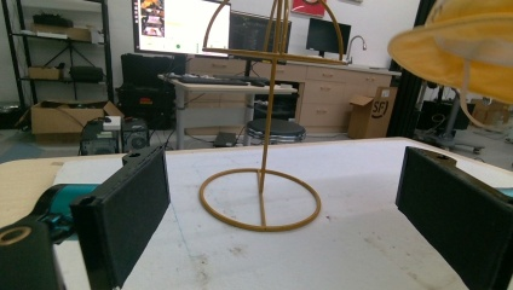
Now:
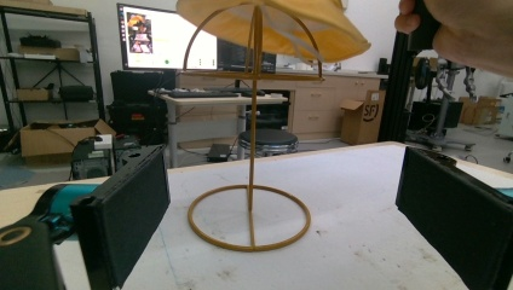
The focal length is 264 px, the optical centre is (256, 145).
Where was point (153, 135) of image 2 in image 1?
[160, 120]
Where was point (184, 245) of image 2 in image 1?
[196, 221]
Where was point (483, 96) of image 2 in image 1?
[496, 99]
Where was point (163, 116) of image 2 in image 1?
[171, 102]
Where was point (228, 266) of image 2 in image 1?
[239, 243]
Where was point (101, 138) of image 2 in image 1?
[109, 119]
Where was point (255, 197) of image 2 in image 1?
[266, 181]
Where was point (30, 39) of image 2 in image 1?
[43, 17]
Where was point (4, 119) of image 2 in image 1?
[15, 95]
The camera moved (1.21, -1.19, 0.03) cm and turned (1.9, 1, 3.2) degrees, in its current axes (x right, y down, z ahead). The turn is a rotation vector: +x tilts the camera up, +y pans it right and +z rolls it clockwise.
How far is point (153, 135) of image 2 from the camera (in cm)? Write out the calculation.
Same point in image 1: (160, 120)
Lens distortion: small
With the camera's turn undone = (160, 120) rotated by (-1.9, -1, -3.2) degrees = (154, 134)
Disparity in x = 154 - 153 = 1 px, too small to triangulate
Depth by eye ≈ 271.4 cm
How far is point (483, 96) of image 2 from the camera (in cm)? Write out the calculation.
Same point in image 1: (496, 99)
Lens distortion: small
With the camera's turn undone = (496, 99) rotated by (-1.9, -1, -3.2) degrees = (484, 96)
Disparity in x = 484 - 483 = 1 px, too small to triangulate
Depth by eye ≈ 410.9 cm
